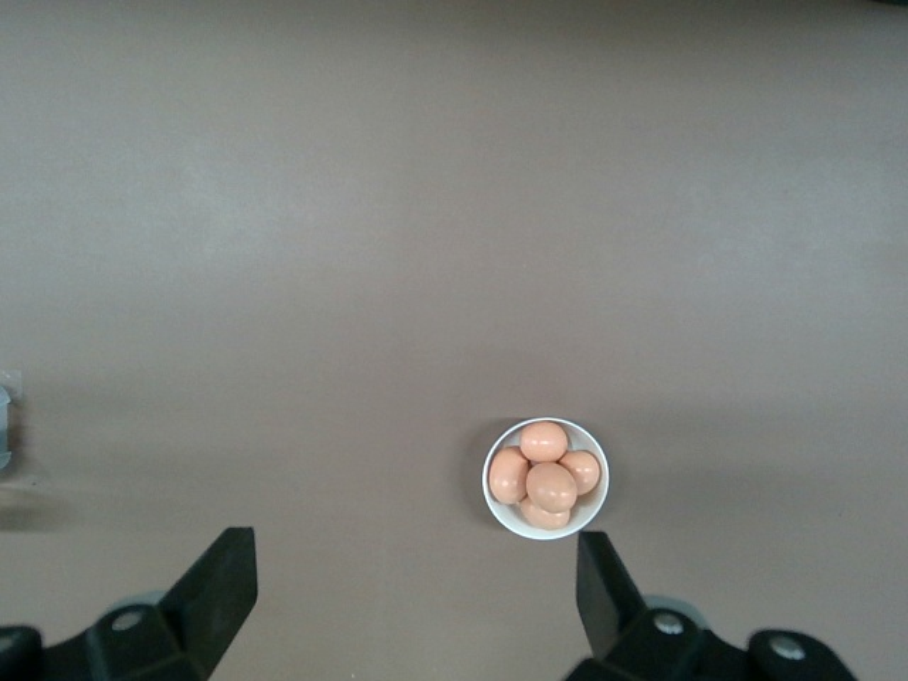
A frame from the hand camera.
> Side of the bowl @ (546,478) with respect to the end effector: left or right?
Right
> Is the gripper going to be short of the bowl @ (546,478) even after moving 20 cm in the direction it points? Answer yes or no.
Yes
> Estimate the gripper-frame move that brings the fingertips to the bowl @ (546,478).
9.5 cm to the right, then 10.2 cm down, then 32.5 cm forward
